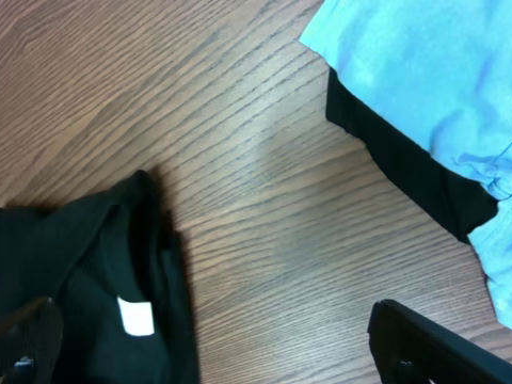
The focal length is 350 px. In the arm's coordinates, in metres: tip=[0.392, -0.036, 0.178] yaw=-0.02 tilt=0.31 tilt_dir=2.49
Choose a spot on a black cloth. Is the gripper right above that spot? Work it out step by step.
Black cloth: at (88, 252)
Going straight down, the gripper lands at: (275, 179)
Error right in the image: about -0.156 m
Error up in the image: about -0.069 m
Image right, in the arm's axes = (cos(yaw), sin(yaw)) = (cos(-0.02), sin(-0.02)) = (1.000, -0.020)
Image up, in the arm's axes = (-sin(yaw), cos(yaw)) = (0.020, 1.000)
Move = error right * image right + error up * image up = -0.156 * (1.000, -0.020) + (-0.069) * (0.020, 1.000) = (-0.157, -0.066) m
New position = tip + move = (0.392, -0.036) + (-0.157, -0.066) = (0.235, -0.102) m
Distance to move = sqrt((-0.157)^2 + (-0.066)^2) = 0.170 m
Lined up (within 0.02 m)? 0.170 >= 0.02, so no
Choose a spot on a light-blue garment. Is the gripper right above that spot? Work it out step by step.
Light-blue garment: at (446, 63)
Going straight down, the gripper lands at: (275, 179)
Error right in the image: about 0.097 m
Error up in the image: about 0.081 m
Image right, in the arm's axes = (cos(yaw), sin(yaw)) = (cos(-0.02), sin(-0.02)) = (1.000, -0.020)
Image up, in the arm's axes = (-sin(yaw), cos(yaw)) = (0.020, 1.000)
Move = error right * image right + error up * image up = 0.097 * (1.000, -0.020) + 0.081 * (0.020, 1.000) = (0.099, 0.079) m
New position = tip + move = (0.392, -0.036) + (0.099, 0.079) = (0.491, 0.043) m
Distance to move = sqrt(0.099^2 + 0.079^2) = 0.127 m
Lined up (within 0.02 m)? 0.127 >= 0.02, so no
